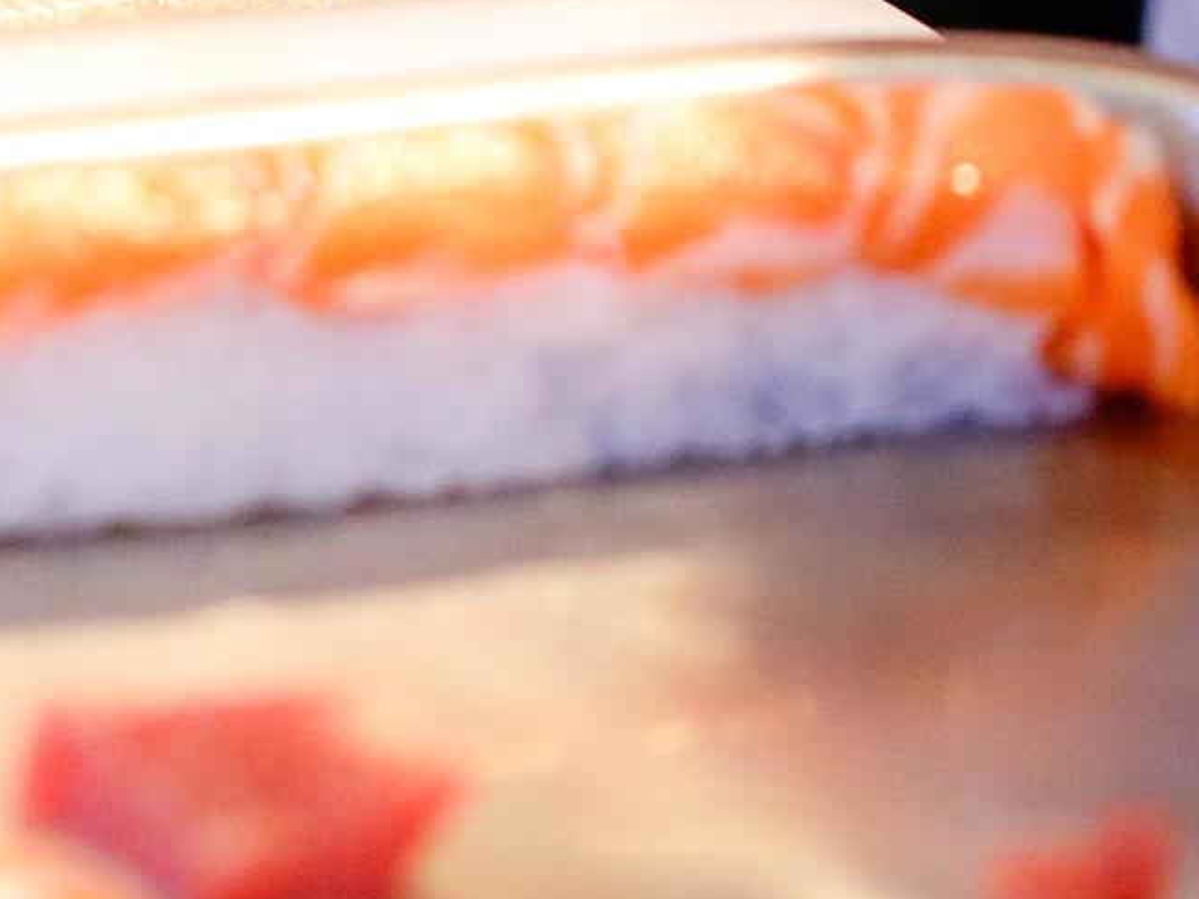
1. how far between the red tuna slice at (x=239, y=808) and the pressed sushi log at (x=188, y=340)
No need to be exact. Tell me briefly.
Straight line: 10 centimetres.
2. If I'm looking through this camera, how far away is the red tuna slice at (x=239, y=808)? No need to be exact. Answer in a sentence.
It's 73 centimetres away.
